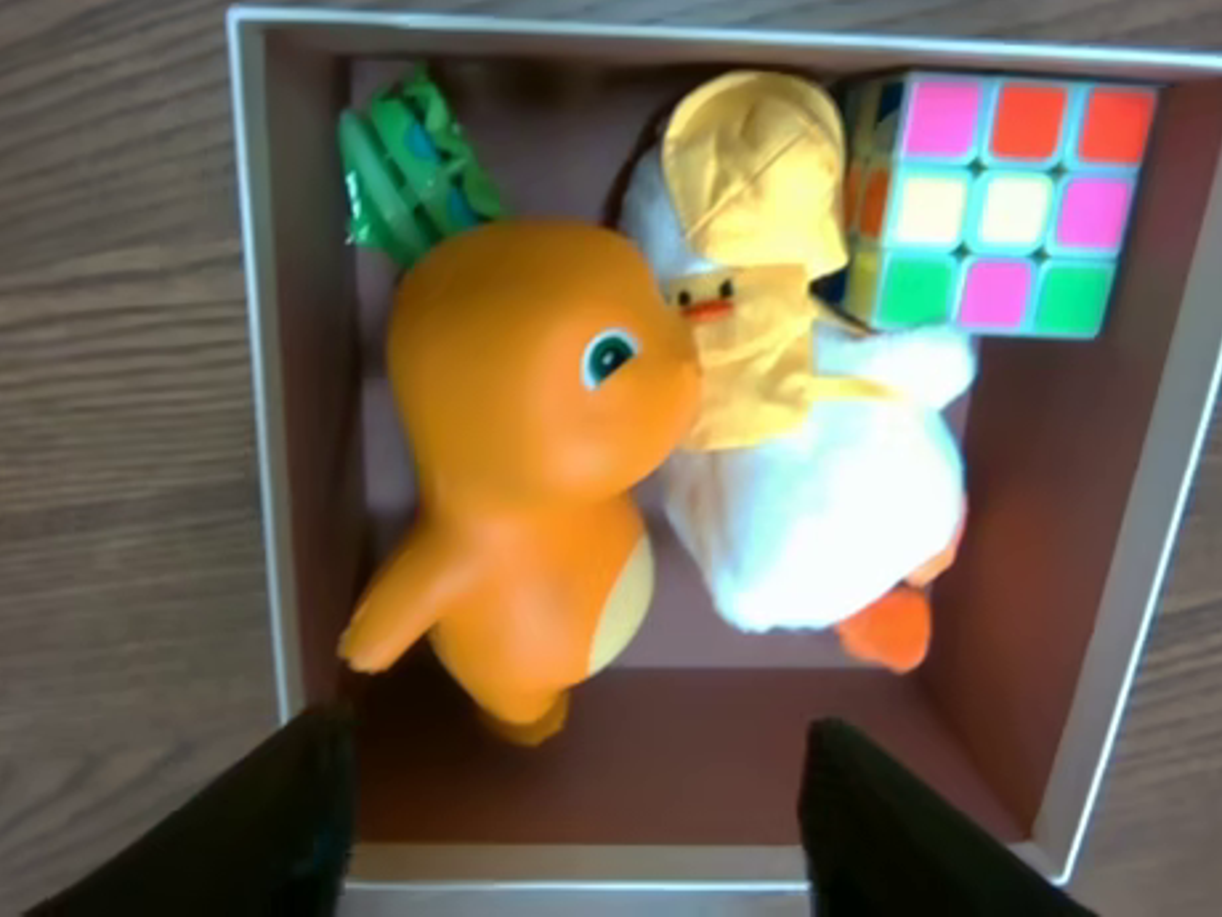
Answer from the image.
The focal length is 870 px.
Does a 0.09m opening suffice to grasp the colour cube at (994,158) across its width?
Yes
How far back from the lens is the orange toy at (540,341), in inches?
6.2in
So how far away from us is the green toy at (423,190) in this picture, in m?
0.191m
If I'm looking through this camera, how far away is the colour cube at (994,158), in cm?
18.8cm
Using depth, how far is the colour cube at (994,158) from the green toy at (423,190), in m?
0.126m
